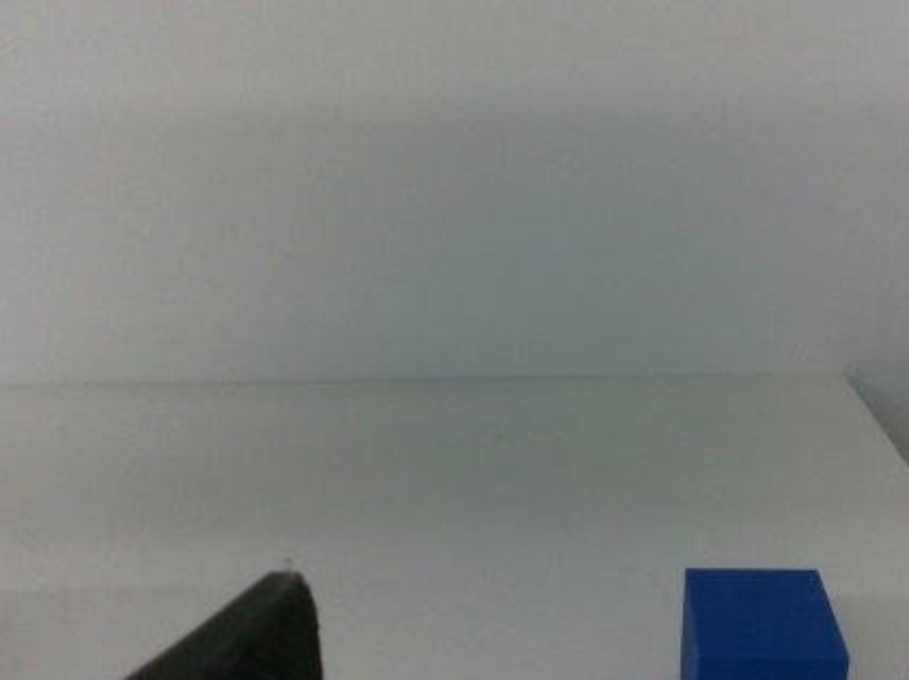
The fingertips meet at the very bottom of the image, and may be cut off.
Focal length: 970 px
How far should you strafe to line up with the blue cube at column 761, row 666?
right: 5.7 cm
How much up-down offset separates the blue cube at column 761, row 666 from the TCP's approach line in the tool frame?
down: 11.8 cm
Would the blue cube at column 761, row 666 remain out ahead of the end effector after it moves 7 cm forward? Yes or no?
yes
